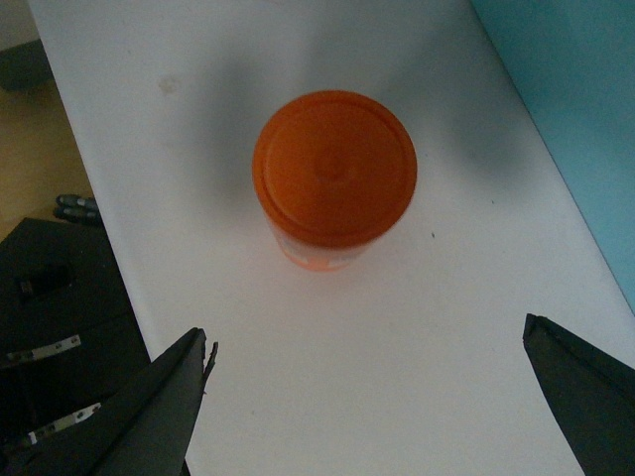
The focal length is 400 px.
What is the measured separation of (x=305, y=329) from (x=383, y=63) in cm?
14.5

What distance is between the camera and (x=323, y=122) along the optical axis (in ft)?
0.369

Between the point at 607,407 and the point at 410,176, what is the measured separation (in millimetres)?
69

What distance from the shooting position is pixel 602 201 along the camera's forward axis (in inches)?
6.77

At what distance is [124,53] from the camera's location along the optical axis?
205 millimetres

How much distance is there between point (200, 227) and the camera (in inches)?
7.52

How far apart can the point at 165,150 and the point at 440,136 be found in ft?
0.461

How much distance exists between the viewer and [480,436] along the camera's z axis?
181mm

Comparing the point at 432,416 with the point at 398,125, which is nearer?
the point at 398,125

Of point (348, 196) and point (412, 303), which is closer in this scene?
point (348, 196)

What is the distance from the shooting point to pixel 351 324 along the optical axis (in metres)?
0.187

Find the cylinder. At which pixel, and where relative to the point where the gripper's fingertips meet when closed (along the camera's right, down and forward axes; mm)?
(334, 178), offset (-3, -40, 9)

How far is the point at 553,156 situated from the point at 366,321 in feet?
0.401

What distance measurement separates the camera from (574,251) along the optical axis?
19.8 centimetres

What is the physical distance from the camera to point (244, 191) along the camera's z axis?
19.5 cm

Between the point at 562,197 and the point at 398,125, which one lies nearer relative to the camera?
the point at 398,125

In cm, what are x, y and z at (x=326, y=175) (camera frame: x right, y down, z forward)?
(0.2, -1.9, 11.0)

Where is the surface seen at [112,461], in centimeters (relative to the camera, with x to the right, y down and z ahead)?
(-3.3, 3.5, 6.3)
